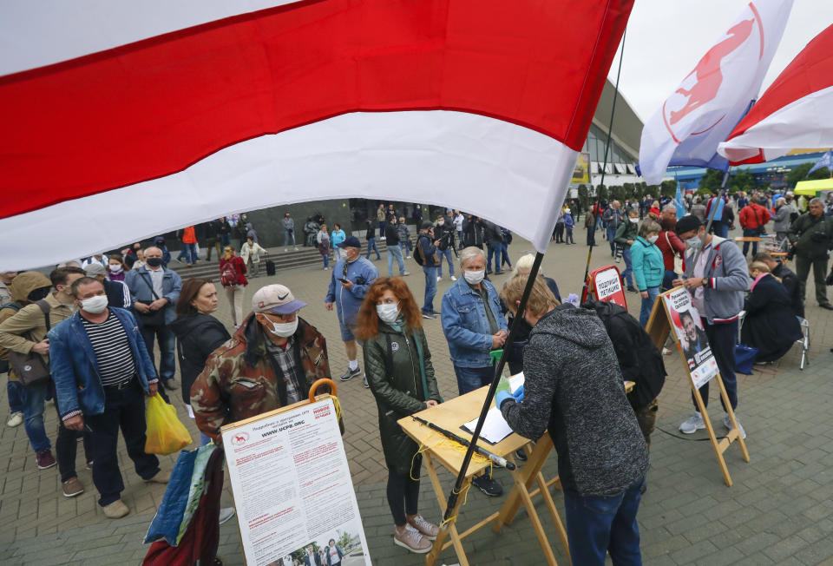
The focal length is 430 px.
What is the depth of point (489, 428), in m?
2.715
